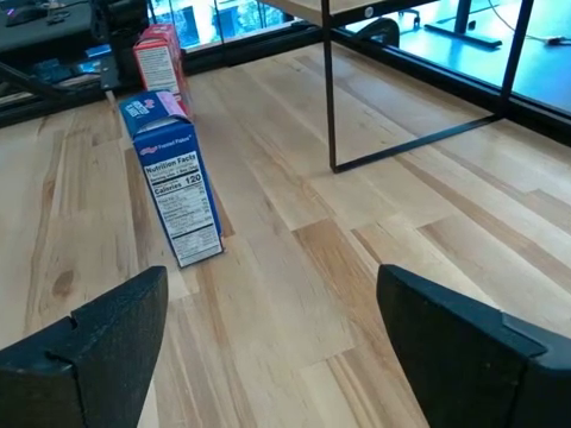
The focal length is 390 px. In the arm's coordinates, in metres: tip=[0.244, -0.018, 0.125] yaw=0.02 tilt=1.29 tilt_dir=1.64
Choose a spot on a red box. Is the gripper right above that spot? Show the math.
Red box: at (157, 46)
Going straight down, the gripper lands: below the image
Offset right in the image ~ -0.109 m
Offset up in the image ~ 0.383 m
Image right, in the arm's axes = (cos(yaw), sin(yaw)) = (cos(0.02), sin(0.02)) = (1.000, 0.020)
Image up, in the arm's axes = (-sin(yaw), cos(yaw)) = (-0.020, 1.000)
Move = offset right * image right + offset up * image up = -0.109 * (1.000, 0.020) + 0.383 * (-0.020, 1.000) = (-0.117, 0.381) m
Goal = tip + move = (0.244, -0.018) + (-0.117, 0.381) = (0.127, 0.363) m
Distance to move = sqrt((-0.117)**2 + 0.381**2) = 0.399 m
Lined up (within 0.02 m)? 0.399 >= 0.02, so no
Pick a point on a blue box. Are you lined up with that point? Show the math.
Blue box: at (159, 126)
Going straight down, the gripper lands: below the image
Offset right in the image ~ -0.066 m
Offset up in the image ~ 0.155 m
Image right, in the arm's axes = (cos(yaw), sin(yaw)) = (cos(0.02), sin(0.02)) = (1.000, 0.020)
Image up, in the arm's axes = (-sin(yaw), cos(yaw)) = (-0.020, 1.000)
Move = offset right * image right + offset up * image up = -0.066 * (1.000, 0.020) + 0.155 * (-0.020, 1.000) = (-0.069, 0.154) m
Goal = tip + move = (0.244, -0.018) + (-0.069, 0.154) = (0.175, 0.136) m
Distance to move = sqrt((-0.069)**2 + 0.154**2) = 0.169 m
Lined up (within 0.02 m)? 0.169 >= 0.02, so no
